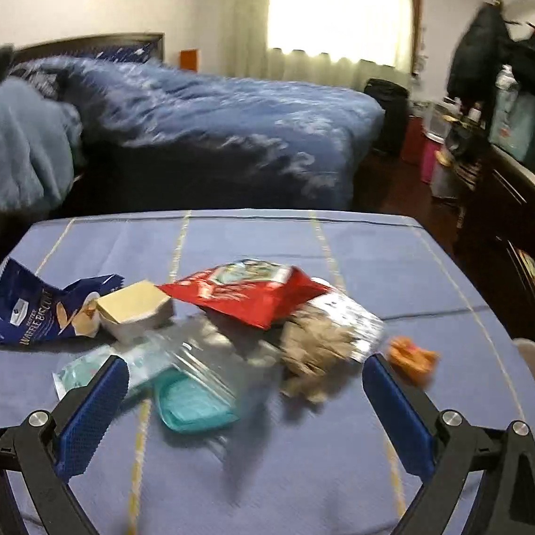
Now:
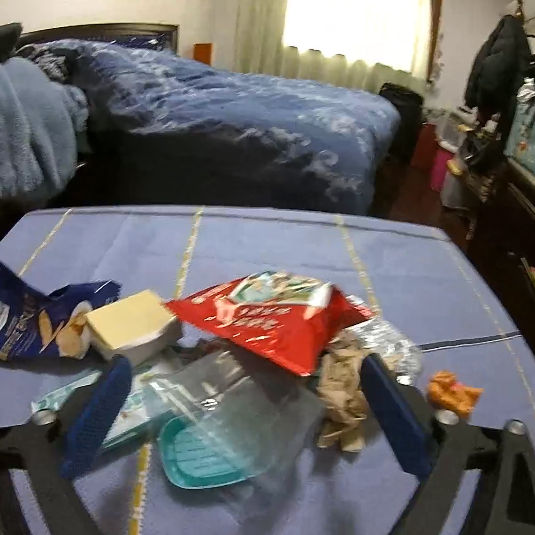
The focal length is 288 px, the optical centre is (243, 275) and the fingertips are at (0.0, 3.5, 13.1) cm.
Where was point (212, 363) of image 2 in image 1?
[195, 329]
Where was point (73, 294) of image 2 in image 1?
[84, 287]
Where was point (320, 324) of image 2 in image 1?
[280, 295]
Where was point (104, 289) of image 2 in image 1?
[110, 281]
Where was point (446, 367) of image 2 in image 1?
[406, 334]
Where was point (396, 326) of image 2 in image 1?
[359, 302]
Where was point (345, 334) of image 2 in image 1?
[309, 307]
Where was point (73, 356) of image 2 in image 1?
[86, 336]
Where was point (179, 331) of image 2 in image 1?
[172, 310]
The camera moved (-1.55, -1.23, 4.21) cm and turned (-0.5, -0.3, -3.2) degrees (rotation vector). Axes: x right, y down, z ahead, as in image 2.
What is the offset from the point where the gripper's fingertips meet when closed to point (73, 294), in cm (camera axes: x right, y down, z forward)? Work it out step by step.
Match in image 1: (84, 287)
Lens distortion: too large to triangulate
Depth: about 16.9 cm
Right of the camera: about -11.4 cm
Down from the camera: about 1.3 cm
From the fingertips = (right, down, depth) - fingertips = (-11.4, 1.3, 16.9) - (0.0, 3.5, 13.1) = (-11.4, -2.2, 3.8) cm
Is that point where the fingertips would close? no
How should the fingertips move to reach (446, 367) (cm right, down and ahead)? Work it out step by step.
Match in image 1: (406, 334)
Lens distortion: too large to triangulate
Depth: about 17.3 cm
Right of the camera: about 15.7 cm
Down from the camera: about 7.1 cm
From the fingertips = (right, down, depth) - fingertips = (15.7, 7.1, 17.3) - (0.0, 3.5, 13.1) = (15.7, 3.6, 4.2) cm
Is that point where the fingertips would close? no
